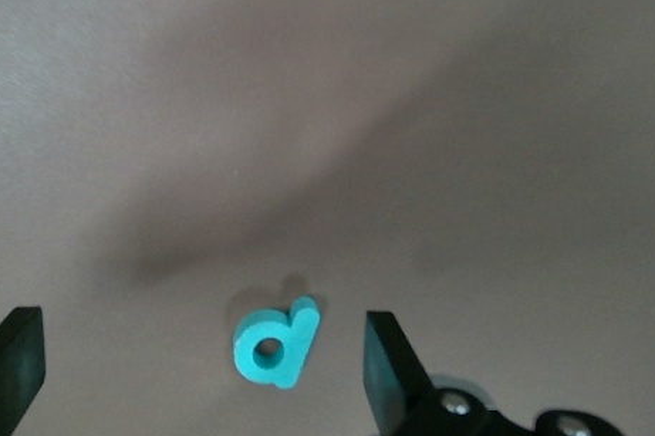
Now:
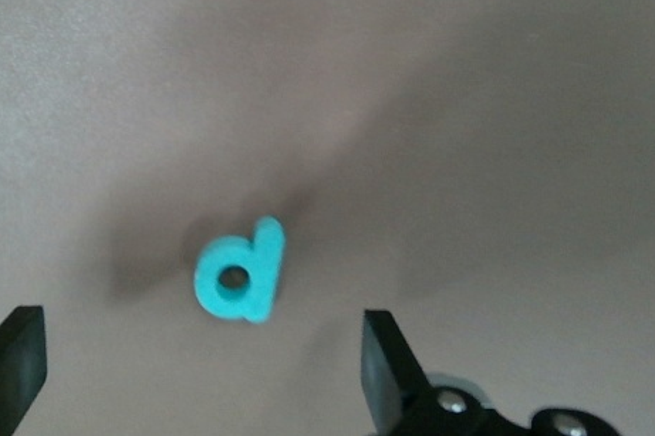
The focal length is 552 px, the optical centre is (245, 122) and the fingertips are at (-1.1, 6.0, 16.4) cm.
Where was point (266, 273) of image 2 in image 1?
[300, 346]
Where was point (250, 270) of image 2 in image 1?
[285, 343]
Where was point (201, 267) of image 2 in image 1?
[241, 337]
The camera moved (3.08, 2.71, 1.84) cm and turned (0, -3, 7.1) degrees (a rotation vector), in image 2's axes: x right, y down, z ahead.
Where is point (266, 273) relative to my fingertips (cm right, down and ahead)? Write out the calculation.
Match in image 1: (300, 346)
Lens distortion: small
With the camera's turn undone = (300, 346) rotated by (0, 3, -7.1) degrees = (357, 337)
Shift in x = 357 - 266 = 91 px
Pixels from centre = 357 - 245 = 112 px
Depth = (focal length * move right - pixels from centre * move ahead) / shift = (552 * 3.08 - 112 * 1.84) / 91 = (1700.16 - 206.08) / 91 = 1494.08 / 91 = 16.4 cm
Right of the camera = (x - centre x) * depth / focal length = (266 - 245) * 16.4 / 552 = 0.6 cm
Down from the camera = (y - centre y) * depth / focal length = (273 - 122) * 16.4 / 552 = 4.5 cm
Offset = (right, down, depth) - fingertips = (0.6, 4.5, 16.4) - (-1.1, 6.0, 16.4) = (1.7, -1.5, 0.0) cm
If I closed now, would that point be between the fingertips? maybe
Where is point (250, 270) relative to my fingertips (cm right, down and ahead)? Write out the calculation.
Match in image 1: (285, 343)
Lens distortion: small
With the camera's turn undone = (285, 343) rotated by (0, 3, -7.1) degrees = (341, 336)
Shift in x = 341 - 250 = 91 px
Pixels from centre = 341 - 245 = 96 px
Depth = (focal length * move right - pixels from centre * move ahead) / shift = (552 * 3.08 - 96 * 1.84) / 91 = (1700.16 - 176.64) / 91 = 1523.52 / 91 = 16.7 cm
Right of the camera = (x - centre x) * depth / focal length = (250 - 245) * 16.7 / 552 = 0.2 cm
Down from the camera = (y - centre y) * depth / focal length = (270 - 122) * 16.7 / 552 = 4.5 cm
Offset = (right, down, depth) - fingertips = (0.2, 4.5, 16.7) - (-1.1, 6.0, 16.4) = (1.3, -1.5, 0.3) cm
If I closed now, would that point be between the fingertips? maybe
